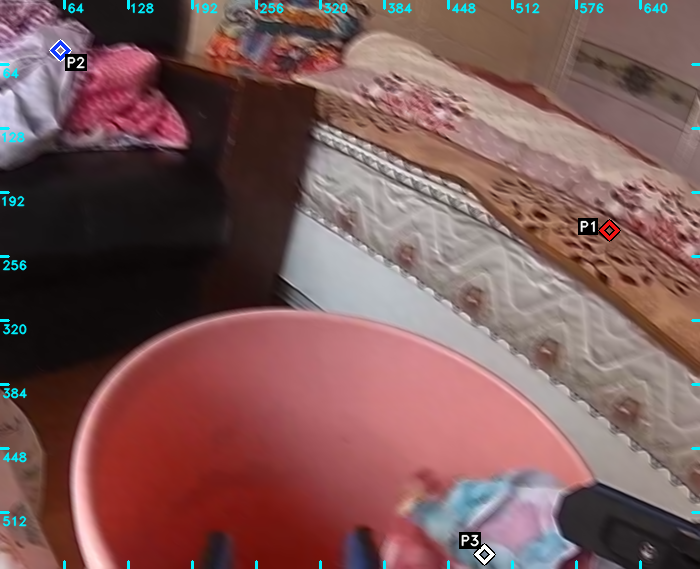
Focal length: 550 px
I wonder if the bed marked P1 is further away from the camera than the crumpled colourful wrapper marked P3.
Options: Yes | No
Yes
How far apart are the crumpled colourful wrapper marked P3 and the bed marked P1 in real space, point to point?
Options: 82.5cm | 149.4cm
82.5cm
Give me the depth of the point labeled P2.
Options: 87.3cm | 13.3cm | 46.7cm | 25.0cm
87.3cm
